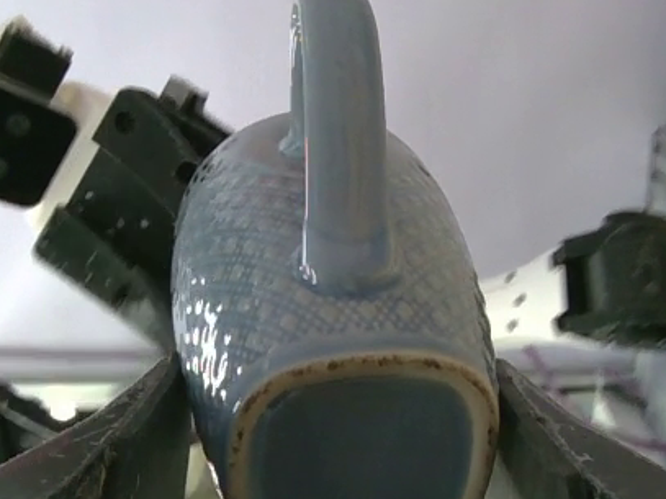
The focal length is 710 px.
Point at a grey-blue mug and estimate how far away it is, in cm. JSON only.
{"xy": [329, 285], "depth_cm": 11.0}
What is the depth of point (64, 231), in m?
0.243
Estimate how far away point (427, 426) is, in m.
0.111
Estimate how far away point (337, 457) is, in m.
0.112
